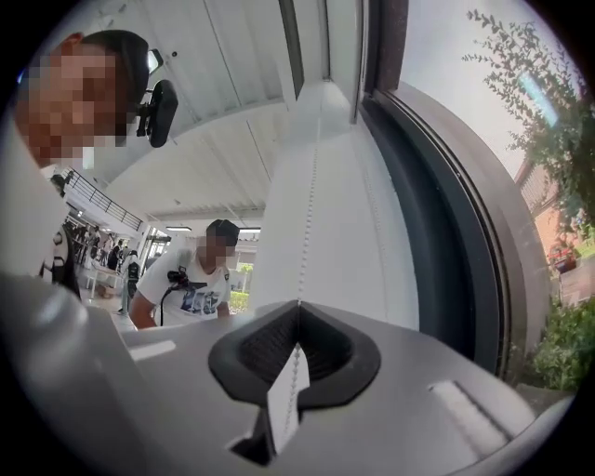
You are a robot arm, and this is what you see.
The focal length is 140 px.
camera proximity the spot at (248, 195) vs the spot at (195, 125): The spot at (195, 125).
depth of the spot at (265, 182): 212 cm.
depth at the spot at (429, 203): 16 cm.
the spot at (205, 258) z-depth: 59 cm.
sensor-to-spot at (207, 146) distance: 145 cm.
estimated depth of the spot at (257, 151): 157 cm.
